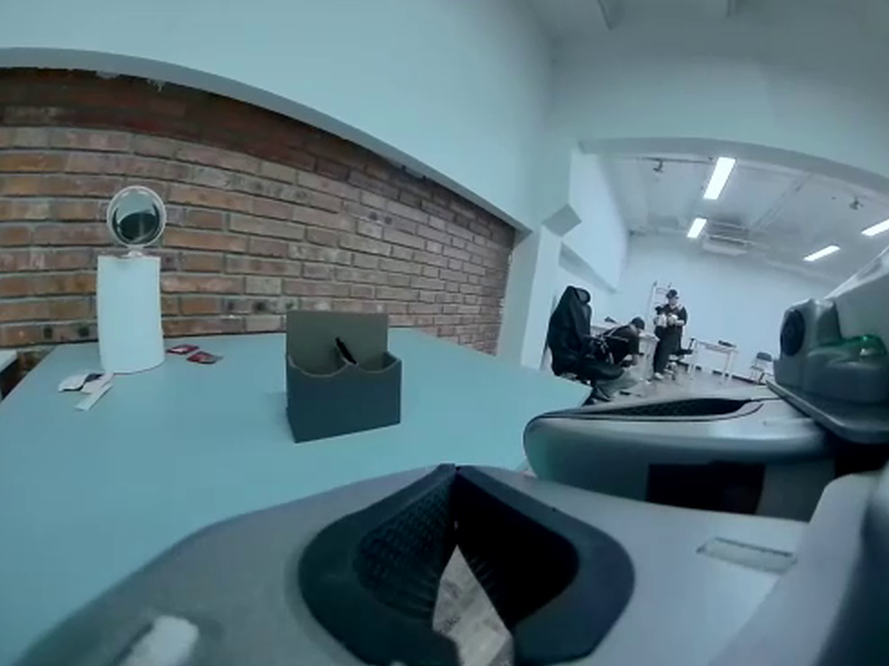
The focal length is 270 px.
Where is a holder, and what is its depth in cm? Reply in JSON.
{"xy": [343, 379], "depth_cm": 33.8}
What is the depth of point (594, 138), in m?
1.405
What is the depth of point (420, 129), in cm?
85.2
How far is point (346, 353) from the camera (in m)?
0.369
